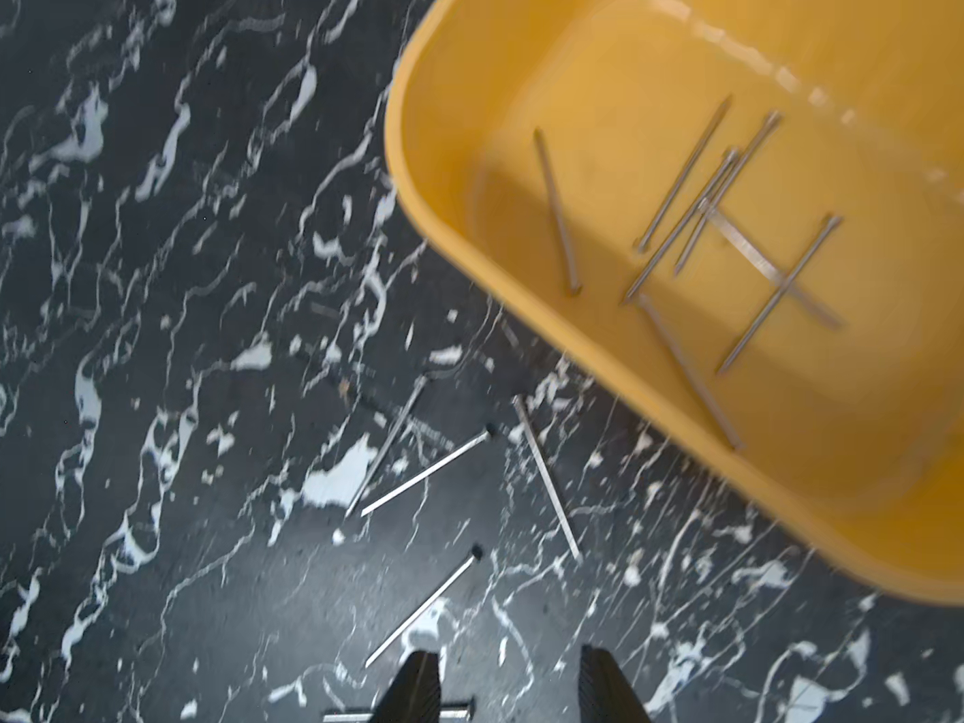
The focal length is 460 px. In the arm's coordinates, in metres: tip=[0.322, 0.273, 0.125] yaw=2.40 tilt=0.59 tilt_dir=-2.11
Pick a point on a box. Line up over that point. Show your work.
Box: at (938, 557)
Going straight down, the gripper lands at: (545, 562)
Error right in the image ≈ 0.120 m
Error up in the image ≈ 0.015 m
Image right, in the arm's axes = (cos(yaw), sin(yaw)) = (cos(2.40), sin(2.40)) = (-0.737, 0.675)
Image up, in the arm's axes = (-sin(yaw), cos(yaw)) = (-0.675, -0.737)
Move = error right × image right + error up × image up = 0.120 × (-0.737, 0.675) + 0.015 × (-0.675, -0.737) = (-0.099, 0.070) m
New position = tip + move = (0.322, 0.273) + (-0.099, 0.070) = (0.223, 0.343) m
Distance to move = √((-0.099)² + 0.070²) = 0.121 m
Already lined up (within 0.02 m)? 0.121 ≥ 0.02, so no
